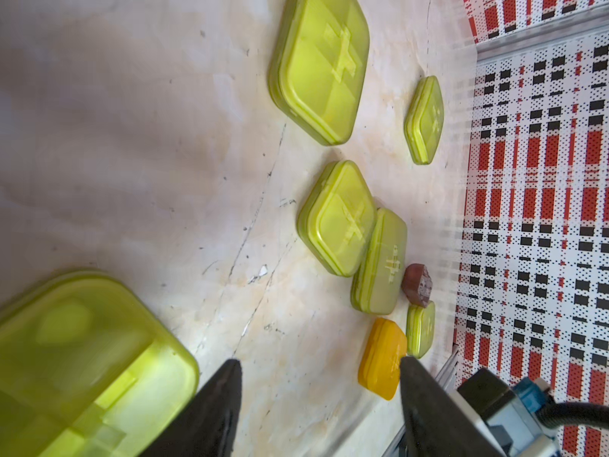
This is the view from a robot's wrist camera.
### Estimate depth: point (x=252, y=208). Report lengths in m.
About 0.15 m from the camera.

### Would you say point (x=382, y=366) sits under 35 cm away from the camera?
yes

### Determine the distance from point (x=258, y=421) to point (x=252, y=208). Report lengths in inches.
About 5 in.

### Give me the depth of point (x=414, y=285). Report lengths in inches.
About 13 in from the camera.

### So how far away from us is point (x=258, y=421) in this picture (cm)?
The depth is 17 cm.

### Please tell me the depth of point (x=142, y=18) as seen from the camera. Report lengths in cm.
Depth: 11 cm.

